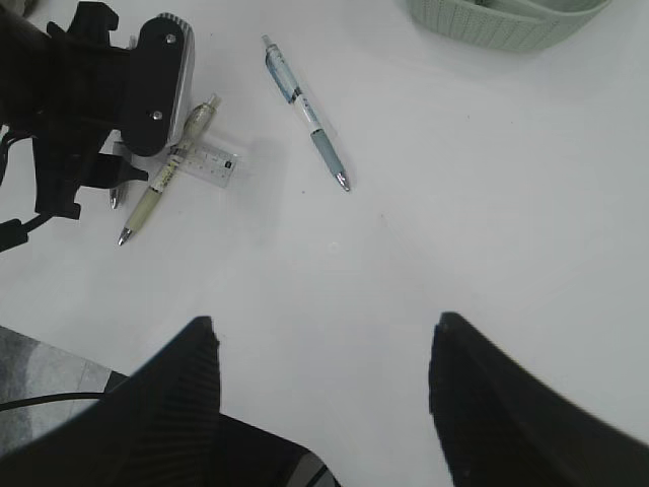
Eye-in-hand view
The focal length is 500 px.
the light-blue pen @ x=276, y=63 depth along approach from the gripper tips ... 33.8 centimetres
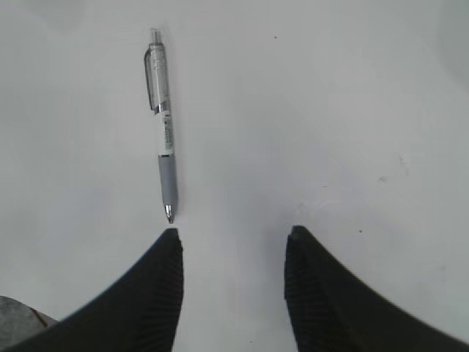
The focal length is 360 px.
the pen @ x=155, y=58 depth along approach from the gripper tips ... 17.9 centimetres
